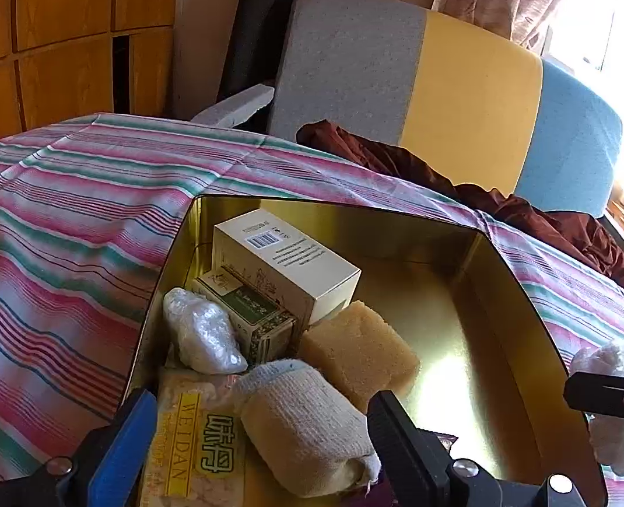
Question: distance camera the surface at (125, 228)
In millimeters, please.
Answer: 307

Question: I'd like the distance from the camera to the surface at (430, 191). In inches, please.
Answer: 20.1

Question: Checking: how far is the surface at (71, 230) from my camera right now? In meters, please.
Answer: 0.300

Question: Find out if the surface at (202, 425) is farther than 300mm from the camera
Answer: no

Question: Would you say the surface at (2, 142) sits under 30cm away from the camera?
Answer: no

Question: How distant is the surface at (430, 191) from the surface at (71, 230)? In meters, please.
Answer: 0.470

